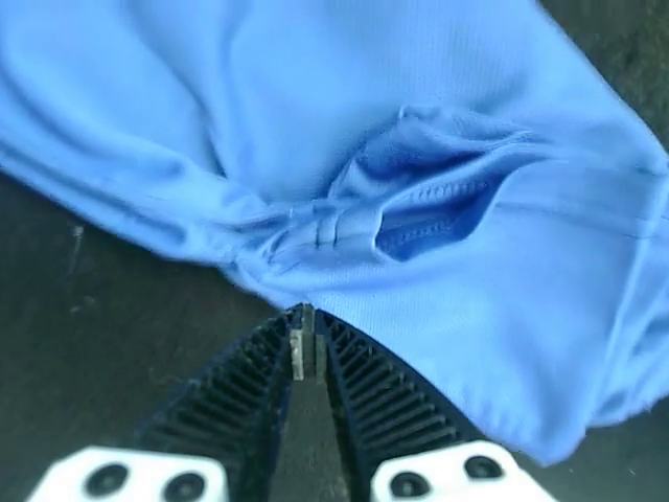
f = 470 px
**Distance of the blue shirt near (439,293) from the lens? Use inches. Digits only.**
6.7

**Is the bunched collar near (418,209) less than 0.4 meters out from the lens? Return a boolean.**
True

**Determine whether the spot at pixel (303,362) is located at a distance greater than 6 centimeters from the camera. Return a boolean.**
True

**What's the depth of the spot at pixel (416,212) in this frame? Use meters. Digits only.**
0.162

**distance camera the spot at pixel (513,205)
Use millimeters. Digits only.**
163

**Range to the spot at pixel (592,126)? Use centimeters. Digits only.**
15.5

